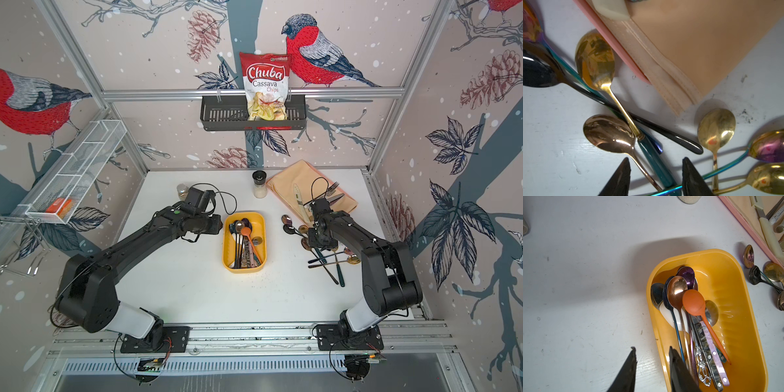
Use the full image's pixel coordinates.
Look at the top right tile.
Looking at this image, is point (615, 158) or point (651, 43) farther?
point (615, 158)

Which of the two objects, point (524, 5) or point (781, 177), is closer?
point (524, 5)

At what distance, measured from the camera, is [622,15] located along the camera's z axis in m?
0.090

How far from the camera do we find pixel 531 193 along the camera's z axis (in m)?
0.139

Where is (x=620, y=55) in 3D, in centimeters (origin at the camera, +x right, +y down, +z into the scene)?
(-2.8, -3.3, 9.6)

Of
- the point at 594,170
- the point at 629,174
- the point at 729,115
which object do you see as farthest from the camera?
the point at 594,170

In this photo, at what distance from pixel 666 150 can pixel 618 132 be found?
5.7 cm

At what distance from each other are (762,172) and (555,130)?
0.753 feet

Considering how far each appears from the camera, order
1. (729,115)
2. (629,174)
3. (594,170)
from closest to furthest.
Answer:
(629,174) < (729,115) < (594,170)

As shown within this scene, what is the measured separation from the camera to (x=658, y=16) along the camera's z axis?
0.093m

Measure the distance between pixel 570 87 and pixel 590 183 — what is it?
108 millimetres

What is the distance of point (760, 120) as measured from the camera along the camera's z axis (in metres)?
0.124

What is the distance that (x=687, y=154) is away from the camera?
13.2cm

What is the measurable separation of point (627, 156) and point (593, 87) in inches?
3.14

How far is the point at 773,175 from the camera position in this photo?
0.414 ft

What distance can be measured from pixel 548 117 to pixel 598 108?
0.054 meters

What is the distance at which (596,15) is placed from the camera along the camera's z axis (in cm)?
9.6

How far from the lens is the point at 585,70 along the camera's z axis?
0.098m

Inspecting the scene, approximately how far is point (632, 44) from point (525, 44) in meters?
0.084

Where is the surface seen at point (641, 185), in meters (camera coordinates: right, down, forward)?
(-0.014, 0.098, 0.140)

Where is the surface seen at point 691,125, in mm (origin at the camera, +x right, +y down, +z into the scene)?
(41, 27, 125)

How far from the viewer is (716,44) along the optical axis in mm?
94
